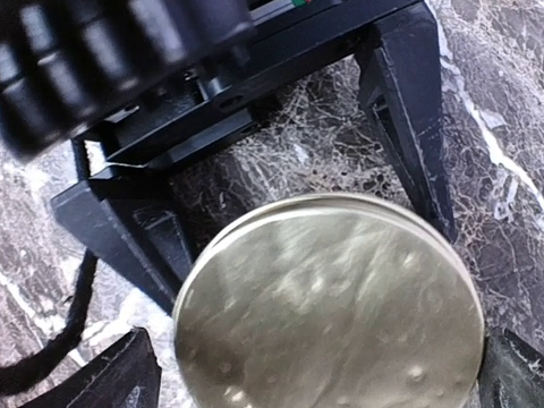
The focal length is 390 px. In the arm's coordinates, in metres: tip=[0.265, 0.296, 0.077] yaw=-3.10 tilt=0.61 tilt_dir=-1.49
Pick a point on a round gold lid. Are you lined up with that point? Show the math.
Round gold lid: at (329, 311)
Where the gripper would land if lowered straight down: (318, 355)
Offset right in the picture ≈ 0.004 m
Offset up in the picture ≈ 0.014 m
Picture right, in the arm's axes = (cos(yaw), sin(yaw)) = (cos(-3.10), sin(-3.10)) = (-0.999, -0.042)
Picture up, in the arm's axes = (-sin(yaw), cos(yaw)) = (0.042, -0.999)
Move = offset right × picture right + offset up × picture up = 0.004 × (-0.999, -0.042) + 0.014 × (0.042, -0.999) = (-0.003, -0.014) m
New position = tip + move = (0.265, 0.296) + (-0.003, -0.014) = (0.262, 0.282) m
Length of the move = √((-0.003)² + (-0.014)²) = 0.014 m
Lined up (within 0.02 m)? 0.014 < 0.02, so yes
